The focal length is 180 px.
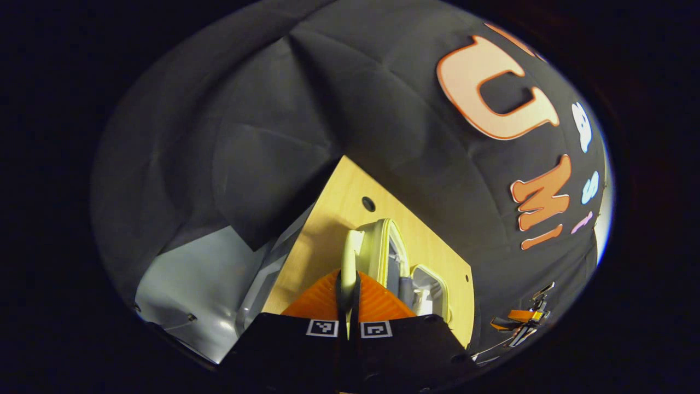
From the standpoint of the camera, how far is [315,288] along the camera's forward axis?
10.6cm

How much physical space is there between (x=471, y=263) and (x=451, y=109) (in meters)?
1.025

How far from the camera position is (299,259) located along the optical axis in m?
0.298

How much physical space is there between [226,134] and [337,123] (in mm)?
341

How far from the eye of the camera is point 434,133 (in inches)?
15.51

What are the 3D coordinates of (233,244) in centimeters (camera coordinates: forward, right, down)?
(95.3, -77.5, 33.5)

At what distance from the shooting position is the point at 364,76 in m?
0.327

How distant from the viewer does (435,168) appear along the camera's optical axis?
480 millimetres

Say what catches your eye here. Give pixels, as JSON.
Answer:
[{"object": "suitcase", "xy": [383, 251]}]

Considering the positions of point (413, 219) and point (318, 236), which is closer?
point (318, 236)

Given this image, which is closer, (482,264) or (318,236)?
(318,236)

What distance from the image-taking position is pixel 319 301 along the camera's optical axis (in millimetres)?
90

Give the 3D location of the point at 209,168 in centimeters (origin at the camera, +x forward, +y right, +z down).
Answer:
(45.1, -47.8, -12.6)

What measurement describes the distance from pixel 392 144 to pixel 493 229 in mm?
602

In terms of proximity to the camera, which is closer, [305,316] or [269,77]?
[305,316]

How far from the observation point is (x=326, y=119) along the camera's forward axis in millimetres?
472

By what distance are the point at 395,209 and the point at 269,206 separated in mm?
536

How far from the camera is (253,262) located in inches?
38.24
